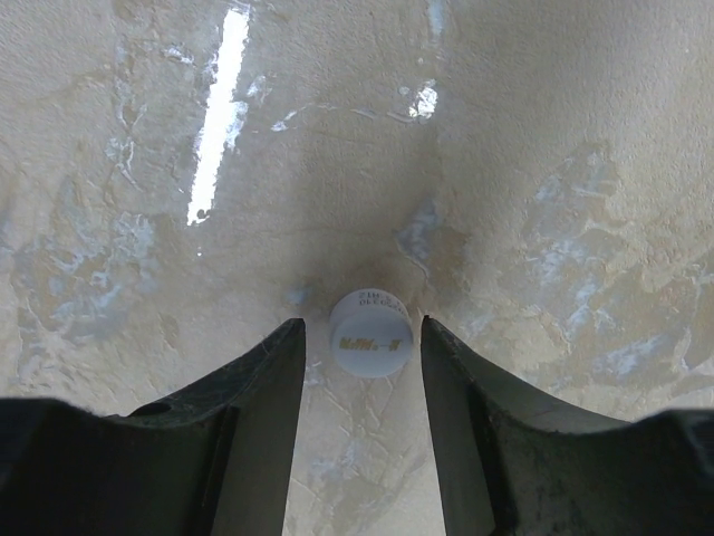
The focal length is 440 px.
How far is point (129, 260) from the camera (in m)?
0.148
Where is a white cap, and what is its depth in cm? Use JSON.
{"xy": [370, 326], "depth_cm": 14.9}
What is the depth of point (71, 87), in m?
0.125
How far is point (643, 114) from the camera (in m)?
0.134
